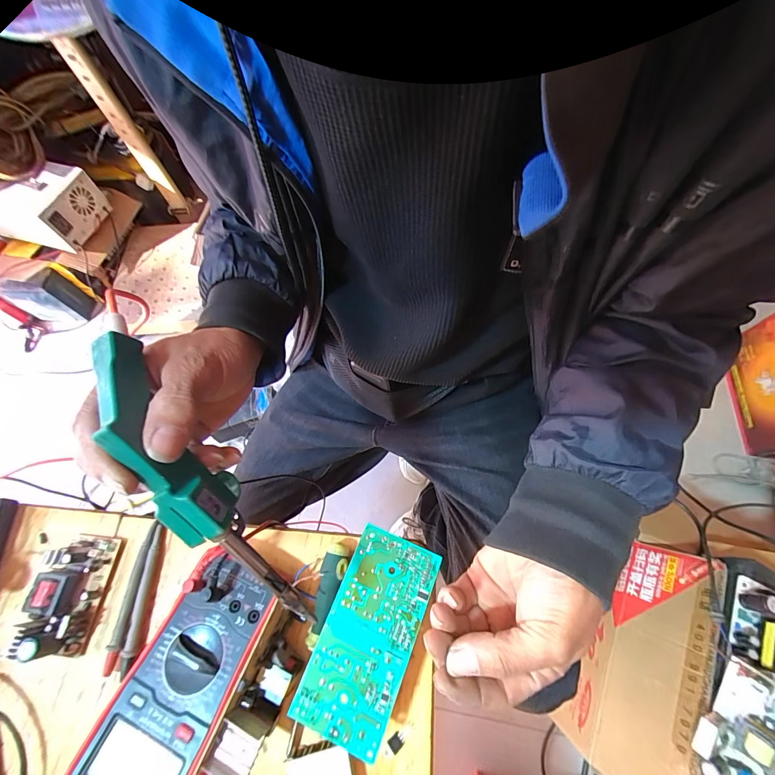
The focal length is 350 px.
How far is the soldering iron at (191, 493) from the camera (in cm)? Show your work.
Edges: (103, 334), (303, 620)
Real size across the line of sight: about 20.9 cm
Size in pixels = sqrt((303 - 103)^2 + (620 - 334)^2) = 349 px
Distance from the camera = focal length * real size / size in pixels = 350 * 20.9 / 349 = 21.0 cm
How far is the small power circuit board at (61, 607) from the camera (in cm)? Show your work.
Edges: (83, 535), (39, 659)
Real size across the line of sight: about 12.4 cm
Size in pixels = sqrt((83 - 39)^2 + (659 - 535)^2) = 132 px
Distance from the camera = focal length * real size / size in pixels = 350 * 12.4 / 132 = 32.9 cm
